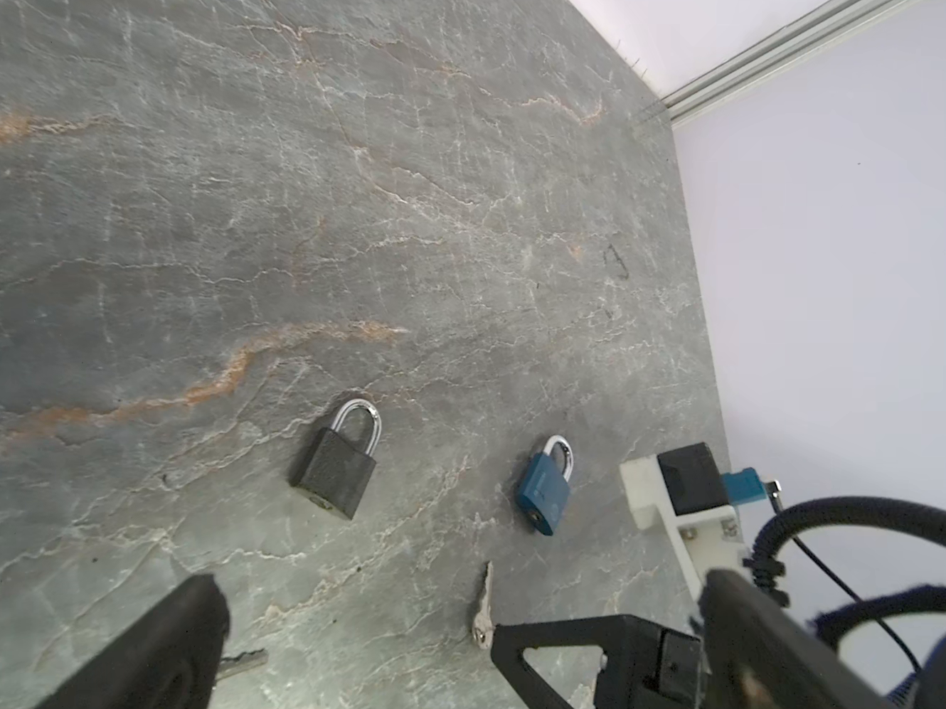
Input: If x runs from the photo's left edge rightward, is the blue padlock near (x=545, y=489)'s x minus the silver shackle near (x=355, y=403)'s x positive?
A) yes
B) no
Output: A
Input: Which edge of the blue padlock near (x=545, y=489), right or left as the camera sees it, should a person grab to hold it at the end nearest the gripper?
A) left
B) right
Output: A
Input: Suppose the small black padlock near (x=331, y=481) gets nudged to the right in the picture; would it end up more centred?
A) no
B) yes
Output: B
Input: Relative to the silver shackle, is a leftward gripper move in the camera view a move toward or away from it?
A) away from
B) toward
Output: B
